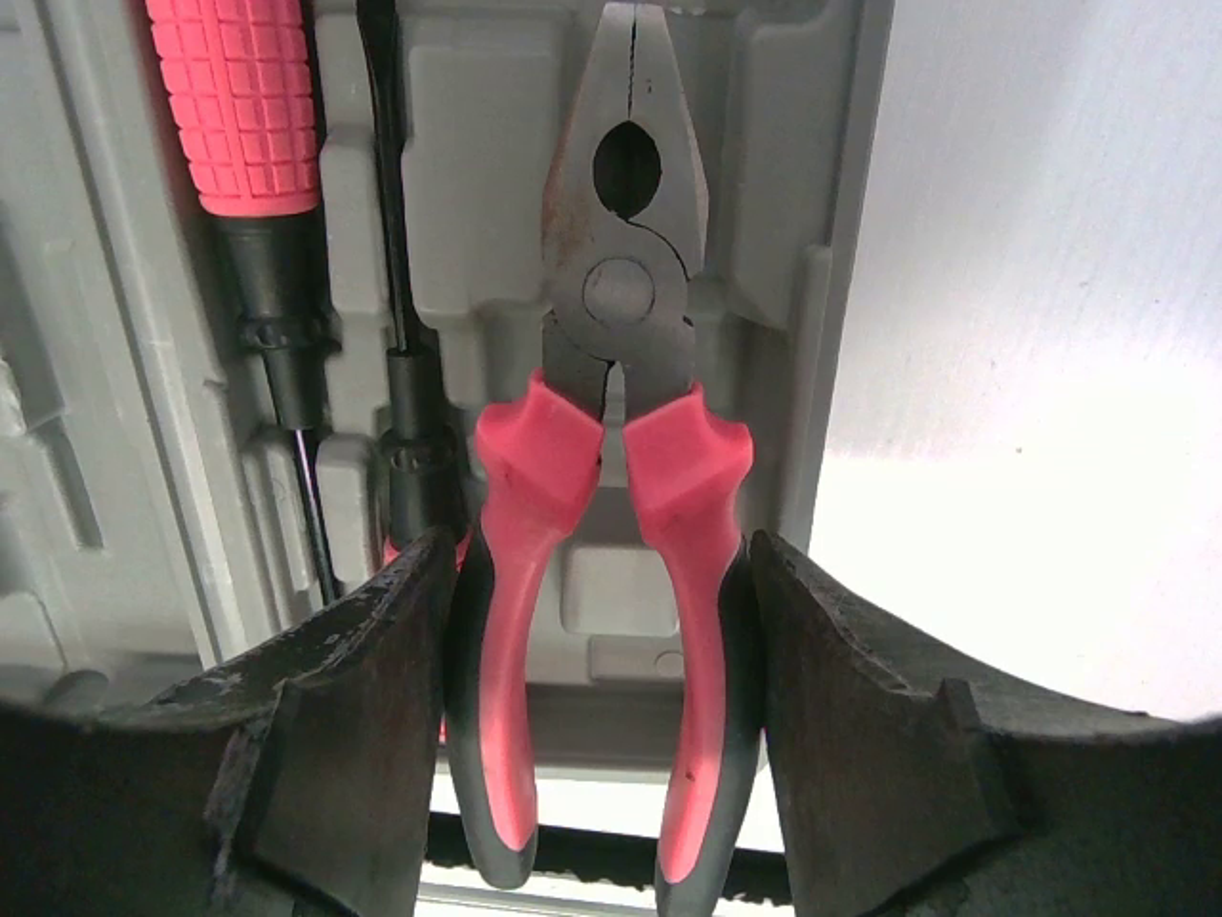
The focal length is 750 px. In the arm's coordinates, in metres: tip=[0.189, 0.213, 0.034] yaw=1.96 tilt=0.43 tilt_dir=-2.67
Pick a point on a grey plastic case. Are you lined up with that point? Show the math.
Grey plastic case: pixel (146, 438)
Where the gripper would land: (609, 518)
Error right in the image: about -0.093 m
Error up in the image: about 0.019 m
Image right, in the arm's axes = (cos(yaw), sin(yaw)) = (cos(1.96), sin(1.96)) = (-0.379, 0.925)
Image up, in the arm's axes = (-sin(yaw), cos(yaw)) = (-0.925, -0.379)
Move = error right * image right + error up * image up = -0.093 * (-0.379, 0.925) + 0.019 * (-0.925, -0.379) = (0.018, -0.093) m
Target = tip + move = (0.189, 0.213) + (0.018, -0.093) = (0.207, 0.120) m
Distance to move = sqrt(0.018^2 + (-0.093)^2) = 0.095 m
Lined up (within 0.02 m)? 0.095 >= 0.02, so no
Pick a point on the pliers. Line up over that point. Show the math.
Pliers: pixel (625, 195)
Where the gripper would land: (609, 518)
Error right in the image: about 0.003 m
Error up in the image: about 0.068 m
Image right, in the arm's axes = (cos(yaw), sin(yaw)) = (cos(1.96), sin(1.96)) = (-0.379, 0.925)
Image up, in the arm's axes = (-sin(yaw), cos(yaw)) = (-0.925, -0.379)
Move = error right * image right + error up * image up = 0.003 * (-0.379, 0.925) + 0.068 * (-0.925, -0.379) = (-0.064, -0.023) m
Target = tip + move = (0.189, 0.213) + (-0.064, -0.023) = (0.125, 0.190) m
Distance to move = sqrt((-0.064)^2 + (-0.023)^2) = 0.068 m
Lined up before moving (within 0.02 m)? 0.068 >= 0.02, so no
